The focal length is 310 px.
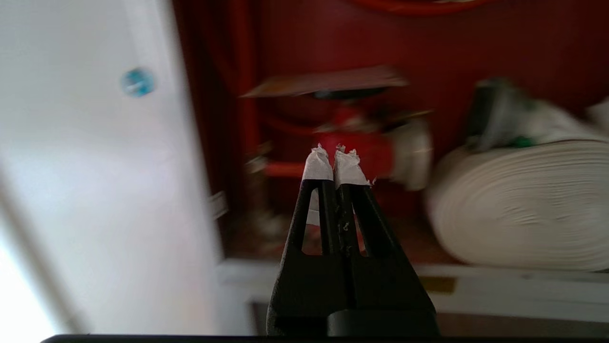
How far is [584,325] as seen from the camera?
43.8 cm

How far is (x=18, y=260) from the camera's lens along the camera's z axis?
0.841 metres

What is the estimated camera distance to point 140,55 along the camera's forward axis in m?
0.587

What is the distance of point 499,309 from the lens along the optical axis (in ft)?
1.471

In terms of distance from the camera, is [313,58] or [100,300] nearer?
[313,58]

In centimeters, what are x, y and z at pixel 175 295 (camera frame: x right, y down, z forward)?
(-36.6, 34.6, 85.8)

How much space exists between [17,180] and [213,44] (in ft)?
2.299

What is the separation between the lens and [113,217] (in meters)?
0.767

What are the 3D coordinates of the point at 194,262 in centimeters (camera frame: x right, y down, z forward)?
(-28.8, 23.4, 79.3)

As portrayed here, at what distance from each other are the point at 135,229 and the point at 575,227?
2.882 ft

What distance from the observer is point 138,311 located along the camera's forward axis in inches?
35.79

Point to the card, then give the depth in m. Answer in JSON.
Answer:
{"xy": [329, 81], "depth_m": 0.421}

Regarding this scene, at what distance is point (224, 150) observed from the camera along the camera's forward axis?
0.487m

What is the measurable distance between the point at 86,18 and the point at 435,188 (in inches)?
27.05

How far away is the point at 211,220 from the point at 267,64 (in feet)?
0.867

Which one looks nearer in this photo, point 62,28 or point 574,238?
point 574,238

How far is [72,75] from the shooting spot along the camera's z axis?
0.623 metres

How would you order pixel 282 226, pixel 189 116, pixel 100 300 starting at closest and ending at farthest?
pixel 189 116, pixel 282 226, pixel 100 300
